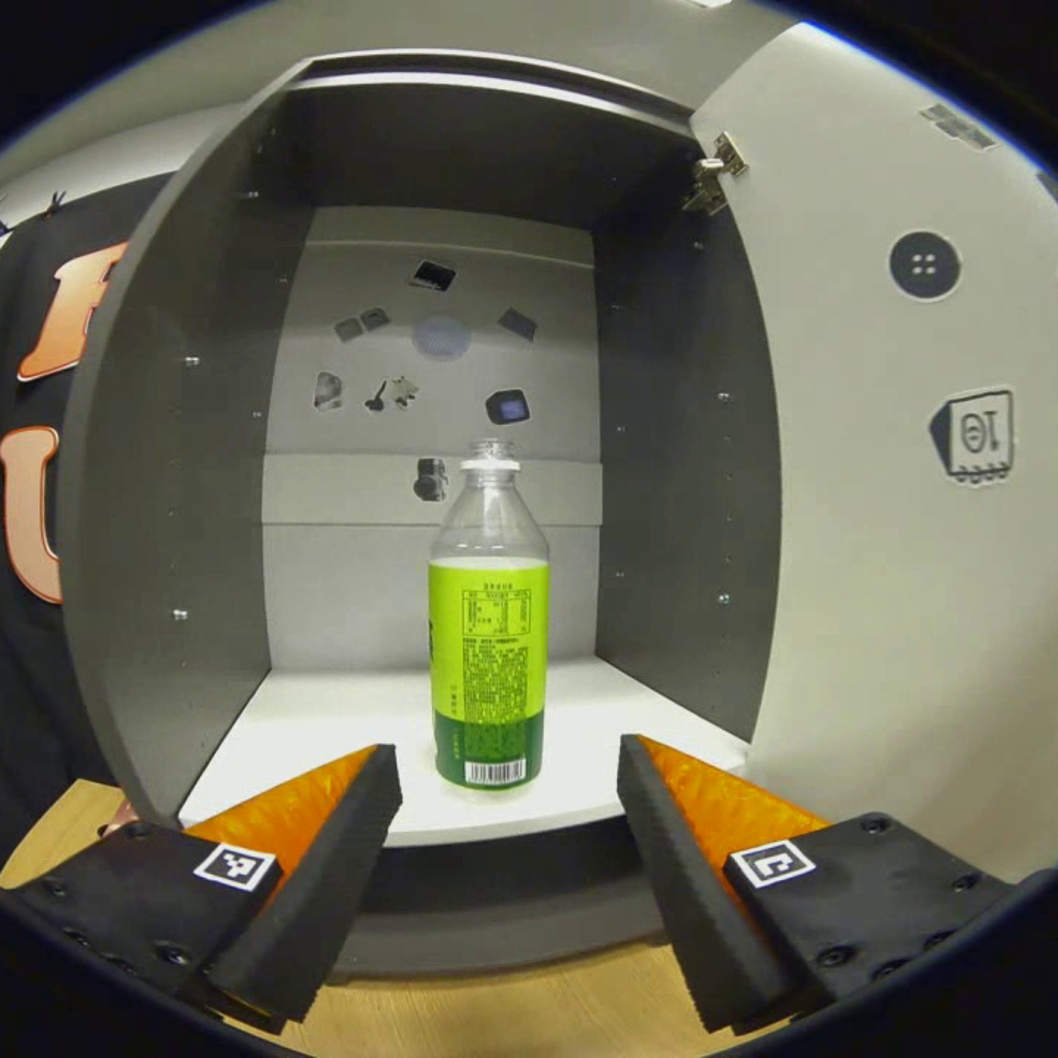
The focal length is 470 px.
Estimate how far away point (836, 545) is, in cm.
20.2
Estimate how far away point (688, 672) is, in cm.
34.8
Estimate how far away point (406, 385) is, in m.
0.482
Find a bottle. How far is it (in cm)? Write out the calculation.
Position in the image: (487, 578)
Edges: (429, 614), (548, 614)
Size in the image = 548 - 429 = 119 px
Physical size ≈ 6.0 cm
Depth = focal length · physical size / size in the image = 470 · 6.0 / 119 = 23.7 cm
